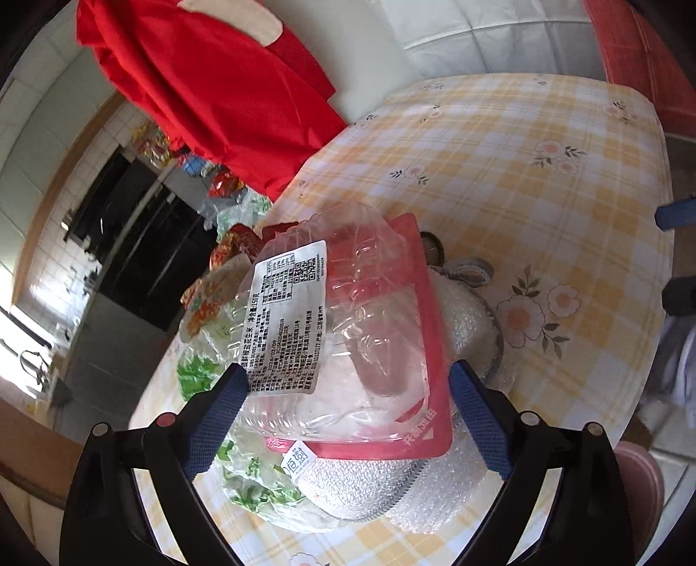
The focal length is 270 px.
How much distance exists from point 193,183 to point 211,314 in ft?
5.502

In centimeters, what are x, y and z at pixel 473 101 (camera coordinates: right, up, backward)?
(21.3, 31.4, -32.7)

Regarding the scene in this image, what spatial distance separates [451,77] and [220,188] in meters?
1.158

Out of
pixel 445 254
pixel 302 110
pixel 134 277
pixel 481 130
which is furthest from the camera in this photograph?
pixel 134 277

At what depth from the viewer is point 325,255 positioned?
0.133m

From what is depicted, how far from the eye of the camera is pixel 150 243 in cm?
145.0

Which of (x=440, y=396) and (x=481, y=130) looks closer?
(x=440, y=396)

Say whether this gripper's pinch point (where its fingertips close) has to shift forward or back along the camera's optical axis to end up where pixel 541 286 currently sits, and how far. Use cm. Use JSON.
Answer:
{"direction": "forward", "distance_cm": 2.9}

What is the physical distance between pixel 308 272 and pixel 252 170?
1.528ft

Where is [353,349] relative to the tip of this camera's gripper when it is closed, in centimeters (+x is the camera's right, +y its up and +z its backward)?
(0.3, 1.0, 2.2)

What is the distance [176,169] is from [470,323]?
1.869m

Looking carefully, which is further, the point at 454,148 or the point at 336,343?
the point at 454,148

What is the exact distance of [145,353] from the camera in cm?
164.2

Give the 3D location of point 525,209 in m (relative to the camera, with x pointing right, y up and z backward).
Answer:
(0.162, 0.073, -0.196)

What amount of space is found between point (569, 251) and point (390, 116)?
0.437 meters

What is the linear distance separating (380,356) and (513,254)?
0.155m

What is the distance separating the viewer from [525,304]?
0.531ft

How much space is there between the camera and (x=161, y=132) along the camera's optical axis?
4.741ft

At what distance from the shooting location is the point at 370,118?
0.486 meters

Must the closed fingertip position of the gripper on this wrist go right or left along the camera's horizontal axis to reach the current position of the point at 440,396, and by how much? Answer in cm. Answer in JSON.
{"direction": "right", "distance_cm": 3.9}

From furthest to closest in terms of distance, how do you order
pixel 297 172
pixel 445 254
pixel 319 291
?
pixel 297 172
pixel 445 254
pixel 319 291

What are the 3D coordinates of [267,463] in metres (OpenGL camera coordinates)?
(-0.055, -0.121, -0.152)

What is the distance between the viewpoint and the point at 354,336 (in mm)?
111

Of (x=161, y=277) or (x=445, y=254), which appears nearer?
(x=445, y=254)

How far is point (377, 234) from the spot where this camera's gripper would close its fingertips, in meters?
0.066

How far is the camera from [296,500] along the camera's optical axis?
14.1 cm

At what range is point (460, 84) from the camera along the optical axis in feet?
1.257
